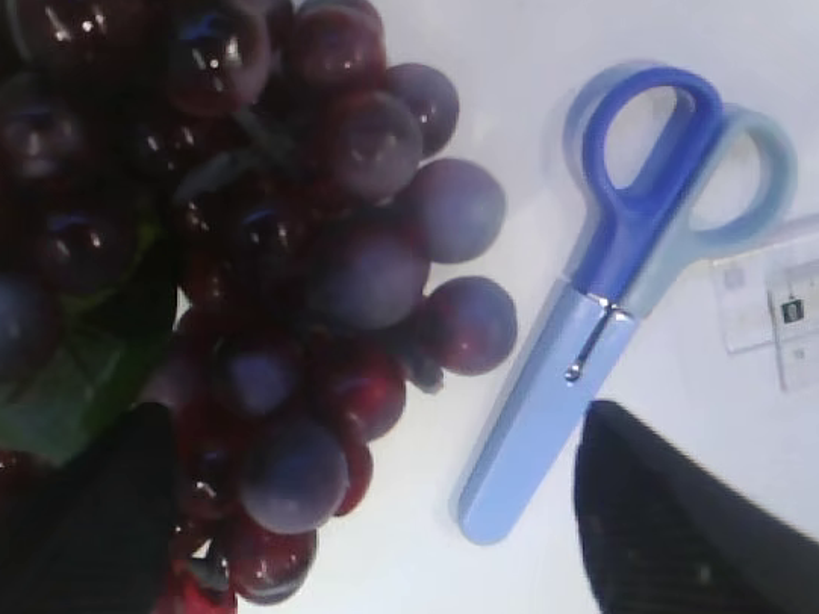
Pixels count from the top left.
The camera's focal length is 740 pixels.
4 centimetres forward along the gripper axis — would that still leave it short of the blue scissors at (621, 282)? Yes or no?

yes

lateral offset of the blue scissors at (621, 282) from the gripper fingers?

right by 58 millimetres

